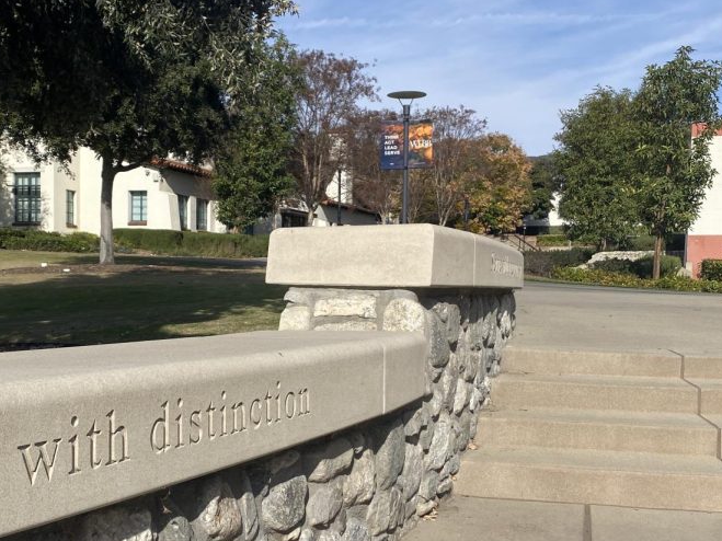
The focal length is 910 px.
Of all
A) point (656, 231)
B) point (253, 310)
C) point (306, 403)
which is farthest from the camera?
point (656, 231)

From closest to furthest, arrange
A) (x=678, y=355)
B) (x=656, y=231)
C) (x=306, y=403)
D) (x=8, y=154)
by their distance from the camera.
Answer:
(x=306, y=403)
(x=678, y=355)
(x=656, y=231)
(x=8, y=154)

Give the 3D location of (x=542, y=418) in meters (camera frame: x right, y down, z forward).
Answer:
(1.13, 0.92, 5.56)

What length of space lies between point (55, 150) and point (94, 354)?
69.5ft

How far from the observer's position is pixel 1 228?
1545 inches

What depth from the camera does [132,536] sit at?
2.42 m

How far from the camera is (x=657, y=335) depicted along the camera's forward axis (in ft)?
26.8

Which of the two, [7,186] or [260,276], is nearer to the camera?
[260,276]

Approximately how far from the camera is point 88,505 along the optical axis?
6.98 ft

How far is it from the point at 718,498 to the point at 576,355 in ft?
6.35

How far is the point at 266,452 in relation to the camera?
2.92 m

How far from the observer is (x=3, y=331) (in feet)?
37.4

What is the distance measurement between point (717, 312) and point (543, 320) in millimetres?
3917

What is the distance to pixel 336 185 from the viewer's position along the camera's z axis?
5002 centimetres

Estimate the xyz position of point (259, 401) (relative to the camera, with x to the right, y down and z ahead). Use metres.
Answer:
(-0.33, 0.42, 2.90)

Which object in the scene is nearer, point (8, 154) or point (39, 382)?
point (39, 382)

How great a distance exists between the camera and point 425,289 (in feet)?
15.3

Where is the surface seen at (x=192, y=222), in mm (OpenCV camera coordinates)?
(-8774, -2432, 47421)

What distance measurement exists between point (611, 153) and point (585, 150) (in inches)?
339

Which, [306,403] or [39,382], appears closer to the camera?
[39,382]

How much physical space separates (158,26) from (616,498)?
4795 millimetres

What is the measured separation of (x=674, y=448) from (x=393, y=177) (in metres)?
40.7

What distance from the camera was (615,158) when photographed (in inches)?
1709
